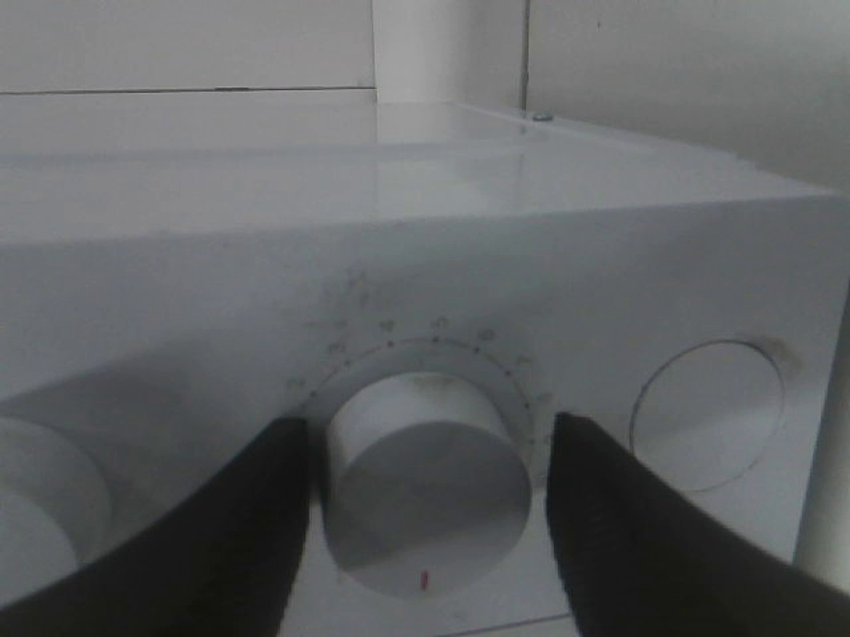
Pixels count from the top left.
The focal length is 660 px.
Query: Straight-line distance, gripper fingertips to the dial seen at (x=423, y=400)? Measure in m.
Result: 0.015 metres
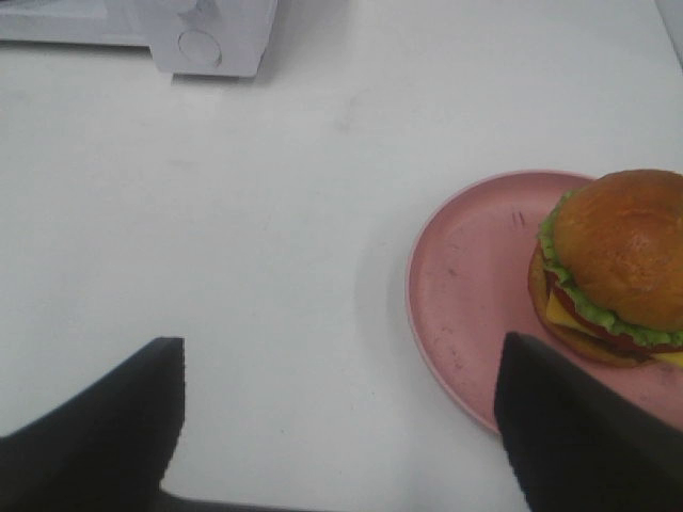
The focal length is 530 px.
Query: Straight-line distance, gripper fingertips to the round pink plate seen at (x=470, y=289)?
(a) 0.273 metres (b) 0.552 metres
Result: (a)
